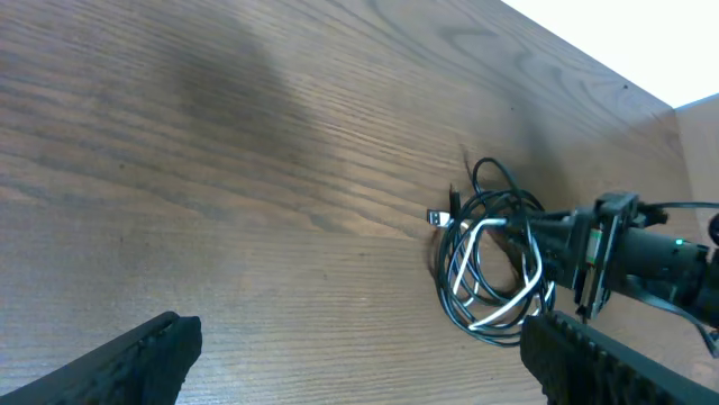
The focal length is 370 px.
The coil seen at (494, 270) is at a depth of 39 centimeters.
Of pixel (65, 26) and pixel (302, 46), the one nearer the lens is pixel (65, 26).
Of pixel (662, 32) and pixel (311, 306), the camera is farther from pixel (662, 32).
